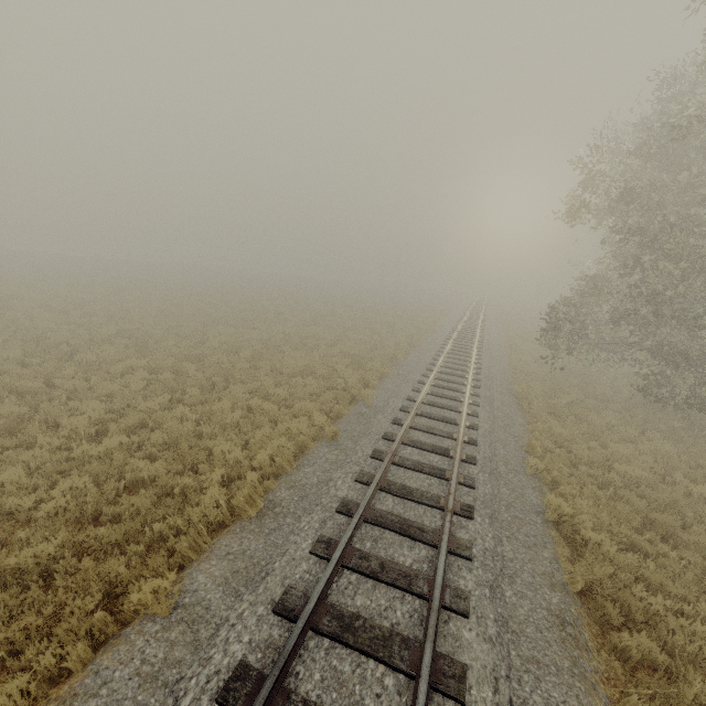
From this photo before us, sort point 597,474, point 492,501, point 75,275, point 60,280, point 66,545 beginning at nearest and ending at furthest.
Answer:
point 66,545 → point 492,501 → point 597,474 → point 60,280 → point 75,275

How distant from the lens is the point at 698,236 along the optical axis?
12281 mm

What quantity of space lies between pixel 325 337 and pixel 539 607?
17869 millimetres

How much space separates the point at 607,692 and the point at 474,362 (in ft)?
49.3

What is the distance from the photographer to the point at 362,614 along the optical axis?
190 inches

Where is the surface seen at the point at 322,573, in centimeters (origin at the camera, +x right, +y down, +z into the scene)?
(-46, 336, 538)

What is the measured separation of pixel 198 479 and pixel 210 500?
991 millimetres

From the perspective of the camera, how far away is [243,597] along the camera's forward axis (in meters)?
4.99

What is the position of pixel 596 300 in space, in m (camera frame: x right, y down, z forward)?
(9.68, -2.09, 14.05)

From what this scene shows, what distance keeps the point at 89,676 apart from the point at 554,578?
6.74 m

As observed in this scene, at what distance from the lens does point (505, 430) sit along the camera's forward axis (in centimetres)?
1150

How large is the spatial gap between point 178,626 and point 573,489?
31.0 feet

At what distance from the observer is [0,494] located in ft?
20.5

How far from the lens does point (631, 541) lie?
24.8 ft

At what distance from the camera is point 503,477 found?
348 inches

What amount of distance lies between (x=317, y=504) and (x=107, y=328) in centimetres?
1578

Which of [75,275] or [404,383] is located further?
[75,275]

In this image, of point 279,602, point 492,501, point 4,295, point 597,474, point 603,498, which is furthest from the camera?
point 4,295

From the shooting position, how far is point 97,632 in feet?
14.9

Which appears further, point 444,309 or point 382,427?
point 444,309

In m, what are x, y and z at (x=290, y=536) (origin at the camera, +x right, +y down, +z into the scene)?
(-1.08, 3.18, 6.12)
